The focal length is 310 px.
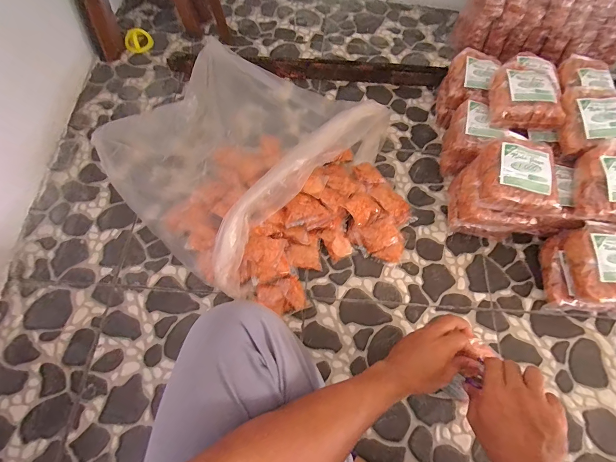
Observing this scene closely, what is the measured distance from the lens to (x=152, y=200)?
719mm

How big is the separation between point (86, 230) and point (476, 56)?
1.033 m

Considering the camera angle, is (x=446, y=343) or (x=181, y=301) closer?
(x=446, y=343)

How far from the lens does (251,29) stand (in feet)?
3.189

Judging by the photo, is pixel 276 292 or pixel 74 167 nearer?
pixel 276 292

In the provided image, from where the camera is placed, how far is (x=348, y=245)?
697 mm

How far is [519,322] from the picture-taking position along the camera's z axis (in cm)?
65.2

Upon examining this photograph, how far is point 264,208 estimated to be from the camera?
626 mm

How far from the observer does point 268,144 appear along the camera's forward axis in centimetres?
77.8

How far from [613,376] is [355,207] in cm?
60.5

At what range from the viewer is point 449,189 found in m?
0.736

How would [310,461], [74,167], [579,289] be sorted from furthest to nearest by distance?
[74,167] > [579,289] > [310,461]

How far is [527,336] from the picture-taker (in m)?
0.644

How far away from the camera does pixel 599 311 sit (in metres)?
0.645

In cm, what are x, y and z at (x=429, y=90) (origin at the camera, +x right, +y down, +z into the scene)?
(35.0, -40.4, 88.8)

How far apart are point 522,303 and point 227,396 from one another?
2.068ft

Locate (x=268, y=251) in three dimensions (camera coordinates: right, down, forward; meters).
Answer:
(-0.078, 0.040, 0.614)

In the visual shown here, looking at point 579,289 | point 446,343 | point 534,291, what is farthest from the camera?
point 534,291

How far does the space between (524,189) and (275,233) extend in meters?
0.487

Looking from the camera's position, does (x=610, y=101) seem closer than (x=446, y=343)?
No

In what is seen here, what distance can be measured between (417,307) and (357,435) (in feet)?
1.097

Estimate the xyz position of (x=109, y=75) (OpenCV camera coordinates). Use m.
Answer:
(-0.560, -0.438, 0.872)
